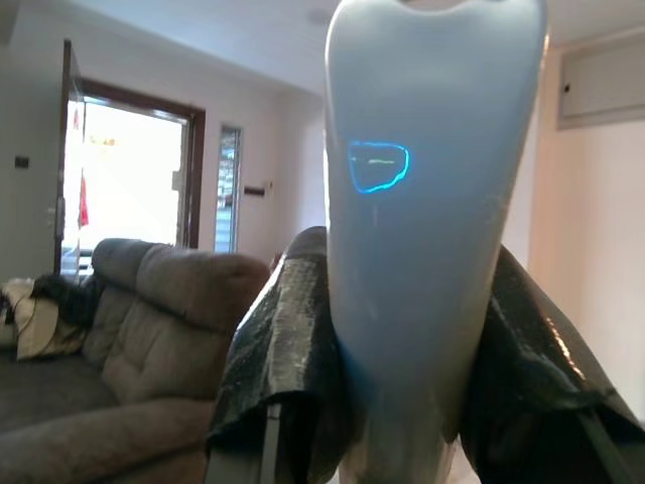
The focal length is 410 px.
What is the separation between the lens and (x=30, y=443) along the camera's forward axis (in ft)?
2.792

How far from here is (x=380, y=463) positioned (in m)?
0.067

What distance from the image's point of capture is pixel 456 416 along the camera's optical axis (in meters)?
0.064

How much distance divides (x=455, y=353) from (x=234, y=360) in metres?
0.031

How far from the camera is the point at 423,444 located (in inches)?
2.55

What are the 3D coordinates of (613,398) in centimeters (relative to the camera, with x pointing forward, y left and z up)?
(6.0, -4.3, -2.4)

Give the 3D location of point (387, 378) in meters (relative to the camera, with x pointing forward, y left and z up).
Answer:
(0.058, -0.009, -0.020)

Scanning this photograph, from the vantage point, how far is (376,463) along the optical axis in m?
0.067

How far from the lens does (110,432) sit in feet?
2.952

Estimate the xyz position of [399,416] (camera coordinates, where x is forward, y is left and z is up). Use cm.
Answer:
(6.2, -1.1, -2.7)

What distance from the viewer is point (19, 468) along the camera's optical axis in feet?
2.605

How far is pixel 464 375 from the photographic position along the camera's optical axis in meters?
0.060

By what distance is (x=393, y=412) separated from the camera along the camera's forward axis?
0.061 metres

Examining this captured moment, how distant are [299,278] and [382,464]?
0.034 metres
